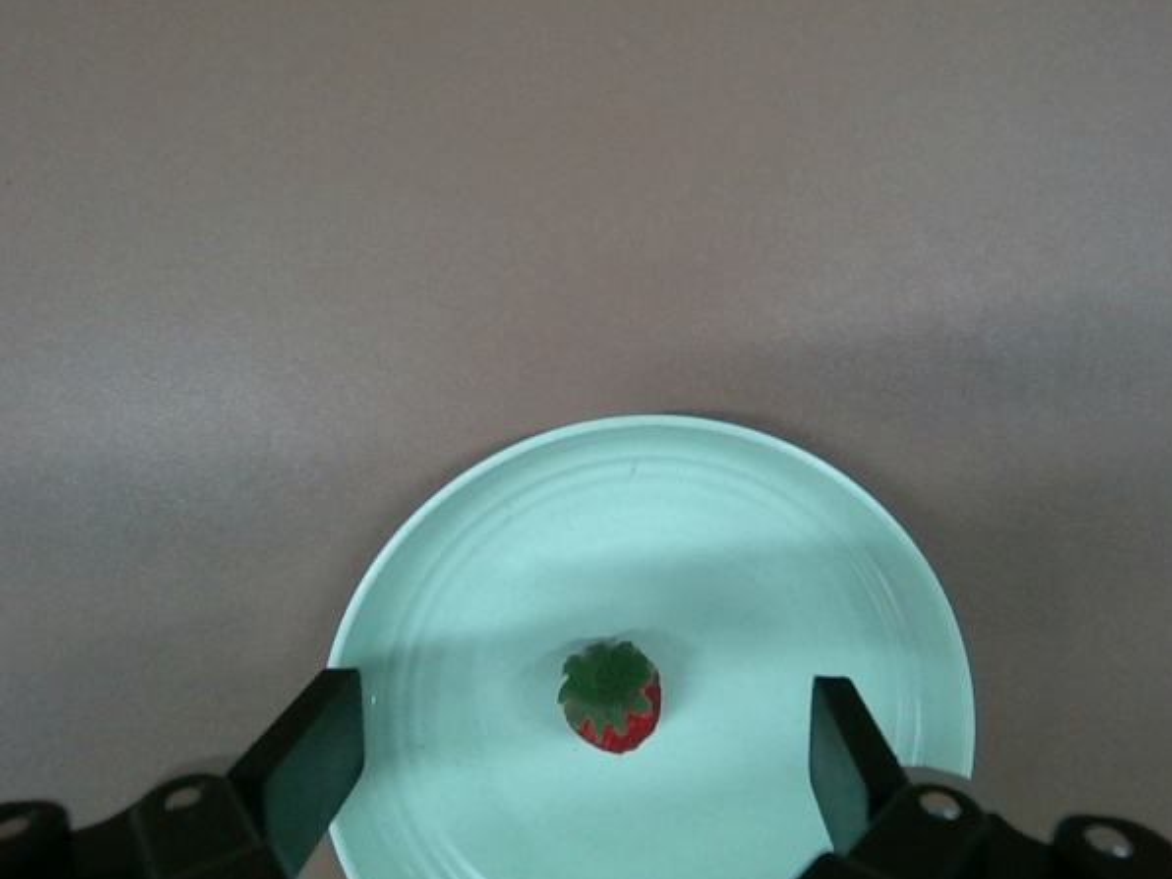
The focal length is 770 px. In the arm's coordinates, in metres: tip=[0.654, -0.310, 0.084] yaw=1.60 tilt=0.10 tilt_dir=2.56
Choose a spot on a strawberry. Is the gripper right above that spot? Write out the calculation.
Strawberry: pixel (610, 695)
Where the gripper would land: (590, 618)
Error right in the image ≈ 0.006 m
Error up in the image ≈ -0.016 m
Image right, in the arm's axes = (cos(yaw), sin(yaw)) = (cos(1.60), sin(1.60)) = (-0.029, 1.000)
Image up, in the arm's axes = (-sin(yaw), cos(yaw)) = (-1.000, -0.029)
Move = error right · image right + error up · image up = 0.006 · (-0.029, 1.000) + (-0.016) · (-1.000, -0.029) = (0.016, 0.006) m
New position = tip + move = (0.654, -0.310) + (0.016, 0.006) = (0.670, -0.304) m
Distance to move = √(0.016² + 0.006²) = 0.017 m
Lined up (within 0.02 m)? 0.017 < 0.02, so yes
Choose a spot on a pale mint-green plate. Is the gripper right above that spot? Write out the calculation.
Pale mint-green plate: pixel (689, 537)
Where the gripper would land: (590, 618)
Error right in the image ≈ 0.033 m
Error up in the image ≈ 0.026 m
Image right, in the arm's axes = (cos(yaw), sin(yaw)) = (cos(1.60), sin(1.60)) = (-0.029, 1.000)
Image up, in the arm's axes = (-sin(yaw), cos(yaw)) = (-1.000, -0.029)
Move = error right · image right + error up · image up = 0.033 · (-0.029, 1.000) + 0.026 · (-1.000, -0.029) = (-0.027, 0.032) m
New position = tip + move = (0.654, -0.310) + (-0.027, 0.032) = (0.627, -0.278) m
Distance to move = √((-0.027)² + 0.032²) = 0.042 m
Lined up (within 0.02 m)? 0.042 ≥ 0.02, so no
